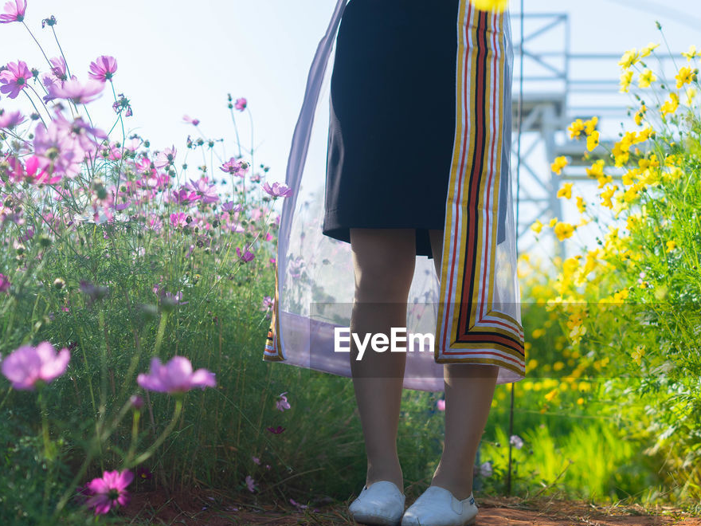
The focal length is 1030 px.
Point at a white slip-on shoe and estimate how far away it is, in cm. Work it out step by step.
Position in the image: (438, 512)
Edge pixels: (403, 517), (476, 508)
Size in pixels = sqrt((476 - 403)^2 + (517 - 508)^2) = 74 px
Physical size ≈ 13.5 cm
Distance = focal length * physical size / size in pixels = 1030 * 13.5 / 74 = 187.9 cm
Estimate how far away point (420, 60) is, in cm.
193.2
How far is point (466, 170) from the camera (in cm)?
186.8
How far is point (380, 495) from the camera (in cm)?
191.8
